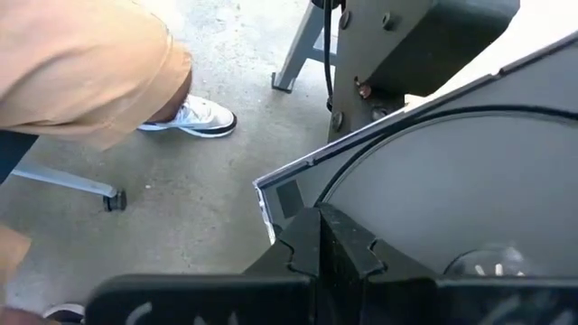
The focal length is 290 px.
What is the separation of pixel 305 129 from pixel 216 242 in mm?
402

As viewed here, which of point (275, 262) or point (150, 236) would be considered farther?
point (150, 236)

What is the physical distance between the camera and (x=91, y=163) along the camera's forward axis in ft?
2.264

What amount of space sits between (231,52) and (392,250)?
2.818ft

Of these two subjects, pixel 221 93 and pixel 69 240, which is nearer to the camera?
pixel 69 240

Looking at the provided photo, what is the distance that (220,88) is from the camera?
806 mm

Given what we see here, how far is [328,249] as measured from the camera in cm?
8.7

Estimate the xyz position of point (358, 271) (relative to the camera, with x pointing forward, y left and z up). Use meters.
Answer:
(0.061, -0.015, -0.023)

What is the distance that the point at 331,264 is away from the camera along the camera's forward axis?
0.085 meters

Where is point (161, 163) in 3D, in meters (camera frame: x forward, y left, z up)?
(0.729, 0.321, 0.001)

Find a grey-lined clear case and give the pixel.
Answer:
(433, 190)

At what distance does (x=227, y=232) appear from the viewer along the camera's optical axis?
0.761 meters

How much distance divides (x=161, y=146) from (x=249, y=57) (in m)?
0.358

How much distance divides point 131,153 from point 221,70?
1.061 ft

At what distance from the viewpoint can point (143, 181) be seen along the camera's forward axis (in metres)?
0.710

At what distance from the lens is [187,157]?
751 mm

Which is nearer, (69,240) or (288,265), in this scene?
(288,265)

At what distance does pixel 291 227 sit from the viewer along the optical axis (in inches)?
3.24
